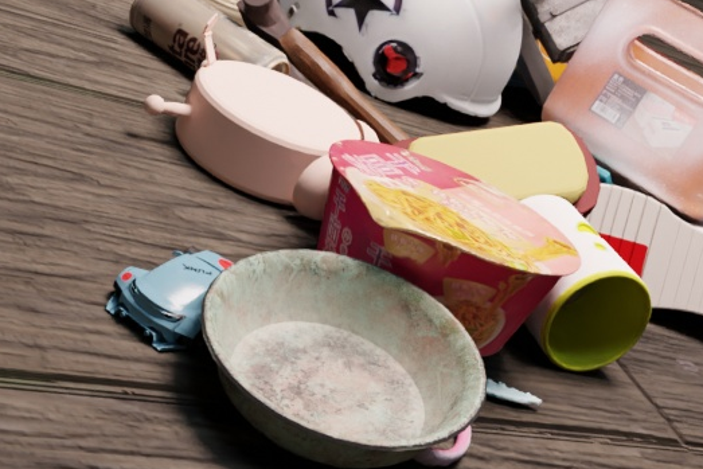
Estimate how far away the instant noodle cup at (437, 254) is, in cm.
80.4
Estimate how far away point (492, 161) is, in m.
0.91
